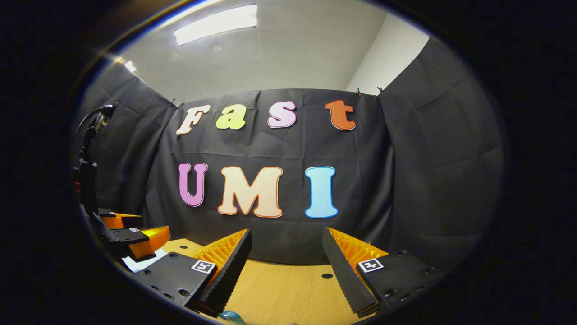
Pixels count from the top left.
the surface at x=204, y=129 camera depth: 937 millimetres.
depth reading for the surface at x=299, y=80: 2116 millimetres.
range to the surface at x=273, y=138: 901 millimetres.
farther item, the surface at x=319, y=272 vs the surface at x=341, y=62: The surface at x=341, y=62.
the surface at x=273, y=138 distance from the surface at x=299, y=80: 1940 millimetres.
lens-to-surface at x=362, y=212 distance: 702 millimetres.
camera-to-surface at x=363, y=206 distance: 707 millimetres.
